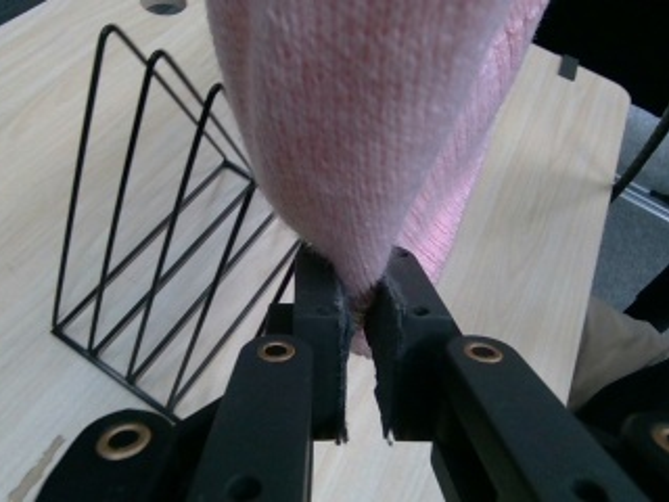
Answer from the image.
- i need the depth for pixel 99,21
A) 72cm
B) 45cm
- B
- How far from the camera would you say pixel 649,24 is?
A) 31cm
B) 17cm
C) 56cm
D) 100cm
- D
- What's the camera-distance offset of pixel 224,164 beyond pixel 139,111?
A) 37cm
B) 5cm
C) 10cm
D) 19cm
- D
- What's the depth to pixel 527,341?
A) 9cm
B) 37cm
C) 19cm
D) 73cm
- B
